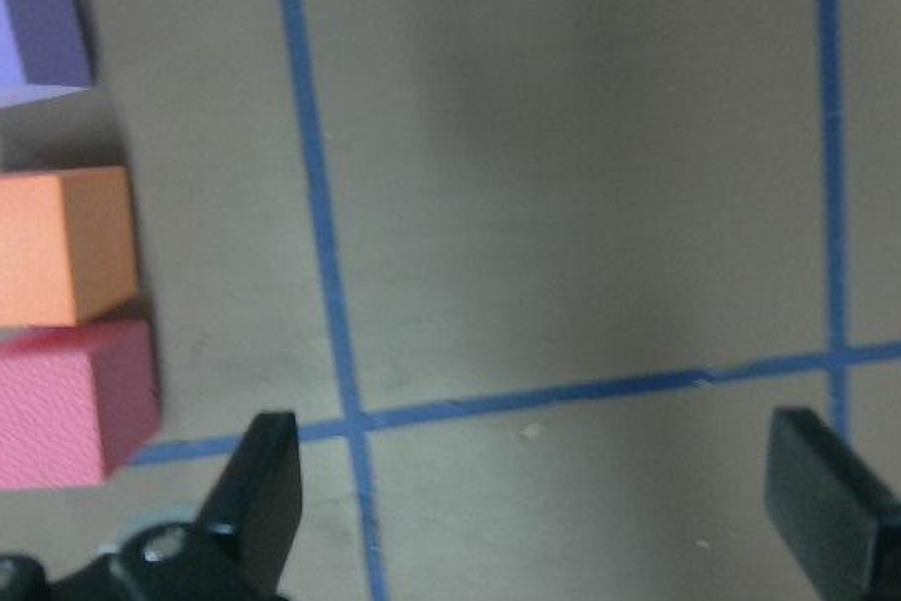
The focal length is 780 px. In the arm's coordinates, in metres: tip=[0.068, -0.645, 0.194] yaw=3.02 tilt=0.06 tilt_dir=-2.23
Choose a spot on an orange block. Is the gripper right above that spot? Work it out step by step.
Orange block: pixel (30, 249)
Where the gripper would land: (497, 260)
Offset right in the picture ≈ -0.190 m
Offset up in the picture ≈ 0.013 m
Picture right, in the arm's axes = (cos(yaw), sin(yaw)) = (cos(3.02), sin(3.02)) = (-0.993, 0.121)
Picture up, in the arm's axes = (-sin(yaw), cos(yaw)) = (-0.121, -0.993)
Move = offset right · picture right + offset up · picture up = -0.190 · (-0.993, 0.121) + 0.013 · (-0.121, -0.993) = (0.187, -0.036) m
Target = tip + move = (0.068, -0.645) + (0.187, -0.036) = (0.255, -0.681) m
Distance to move = √(0.187² + (-0.036)²) = 0.190 m
Lined up (within 0.02 m)? 0.190 ≥ 0.02, so no
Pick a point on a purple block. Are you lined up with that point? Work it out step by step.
Purple block: pixel (4, 25)
Where the gripper would land: (497, 260)
Offset right in the picture ≈ -0.184 m
Offset up in the picture ≈ 0.098 m
Picture right, in the arm's axes = (cos(yaw), sin(yaw)) = (cos(3.02), sin(3.02)) = (-0.993, 0.121)
Picture up, in the arm's axes = (-sin(yaw), cos(yaw)) = (-0.121, -0.993)
Move = offset right · picture right + offset up · picture up = -0.184 · (-0.993, 0.121) + 0.098 · (-0.121, -0.993) = (0.171, -0.120) m
Target = tip + move = (0.068, -0.645) + (0.171, -0.120) = (0.239, -0.765) m
Distance to move = √(0.171² + (-0.120)²) = 0.209 m
Lined up (within 0.02 m)? 0.209 ≥ 0.02, so no
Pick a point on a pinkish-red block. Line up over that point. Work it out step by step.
Pinkish-red block: pixel (55, 404)
Where the gripper would land: (497, 260)
Offset right in the picture ≈ -0.177 m
Offset up in the picture ≈ -0.047 m
Picture right, in the arm's axes = (cos(yaw), sin(yaw)) = (cos(3.02), sin(3.02)) = (-0.993, 0.121)
Picture up, in the arm's axes = (-sin(yaw), cos(yaw)) = (-0.121, -0.993)
Move = offset right · picture right + offset up · picture up = -0.177 · (-0.993, 0.121) + (-0.047) · (-0.121, -0.993) = (0.181, 0.025) m
Target = tip + move = (0.068, -0.645) + (0.181, 0.025) = (0.249, -0.620) m
Distance to move = √(0.181² + 0.025²) = 0.183 m
Already lined up (within 0.02 m)? 0.183 ≥ 0.02, so no
